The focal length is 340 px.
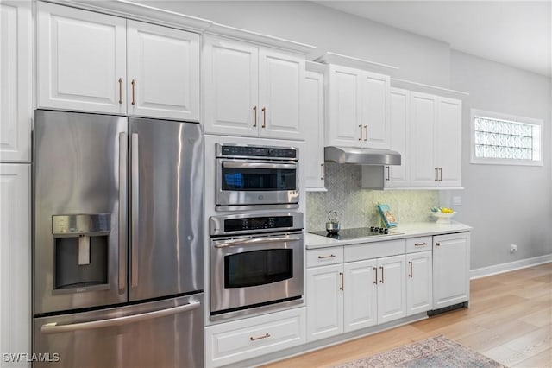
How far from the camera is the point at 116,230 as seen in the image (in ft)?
6.57

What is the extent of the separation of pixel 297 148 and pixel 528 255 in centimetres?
527

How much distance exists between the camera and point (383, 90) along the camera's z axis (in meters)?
3.50

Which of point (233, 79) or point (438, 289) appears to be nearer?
point (233, 79)

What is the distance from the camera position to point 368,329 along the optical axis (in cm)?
311

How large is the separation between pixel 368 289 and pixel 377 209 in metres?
1.13

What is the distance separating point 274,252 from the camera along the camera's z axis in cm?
259

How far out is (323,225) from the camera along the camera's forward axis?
3.50 metres

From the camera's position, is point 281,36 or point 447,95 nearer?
point 281,36

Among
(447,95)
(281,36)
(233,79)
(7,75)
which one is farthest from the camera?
(447,95)

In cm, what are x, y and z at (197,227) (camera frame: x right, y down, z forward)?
(-53, 29, 227)

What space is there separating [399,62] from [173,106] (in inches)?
119

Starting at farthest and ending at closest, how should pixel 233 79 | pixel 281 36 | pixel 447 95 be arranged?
pixel 447 95 → pixel 281 36 → pixel 233 79

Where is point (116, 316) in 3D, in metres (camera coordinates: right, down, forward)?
(-0.96, 0.80, 2.02)

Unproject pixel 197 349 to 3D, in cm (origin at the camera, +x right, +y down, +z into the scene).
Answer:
(-53, 112, 227)

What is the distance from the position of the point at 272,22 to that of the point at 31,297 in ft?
9.68

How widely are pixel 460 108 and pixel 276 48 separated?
2733 millimetres

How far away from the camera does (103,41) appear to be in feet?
6.70

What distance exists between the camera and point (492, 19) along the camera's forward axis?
3879 mm

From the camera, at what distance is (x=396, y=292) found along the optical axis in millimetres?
3207

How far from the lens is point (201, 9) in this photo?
2984 mm

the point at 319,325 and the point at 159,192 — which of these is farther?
the point at 319,325

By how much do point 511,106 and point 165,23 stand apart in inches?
219
